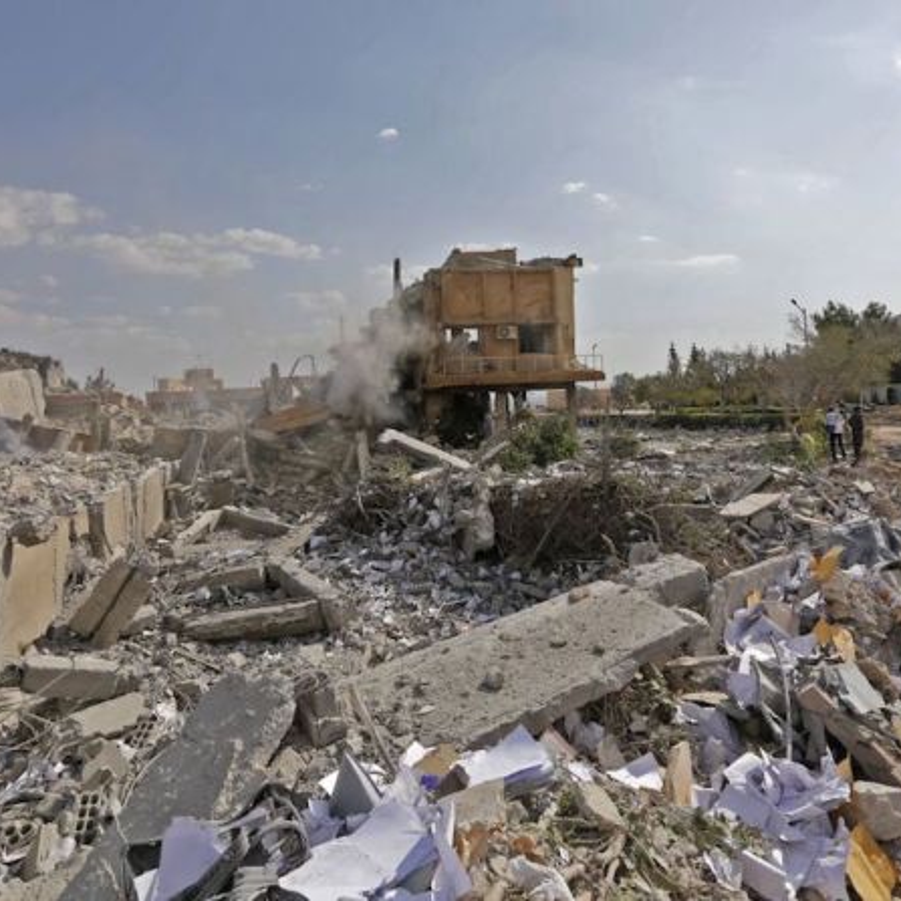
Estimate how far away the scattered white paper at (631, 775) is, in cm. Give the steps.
Endpoints: (605, 772), (664, 772)
Actual size: about 25.1 cm
Apparent size = 664 - 605 = 59 px
Focal length: about 780 px
Distance = focal length * actual size / apparent size = 780 * 25.1 / 59 = 331.8 cm
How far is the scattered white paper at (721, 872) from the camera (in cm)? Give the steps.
Endpoints: (712, 849), (736, 890)
Actual size: about 17.1 cm
Apparent size = sqrt((736 - 712)^2 + (890 - 849)^2) = 48 px
Distance = focal length * actual size / apparent size = 780 * 17.1 / 48 = 277.9 cm
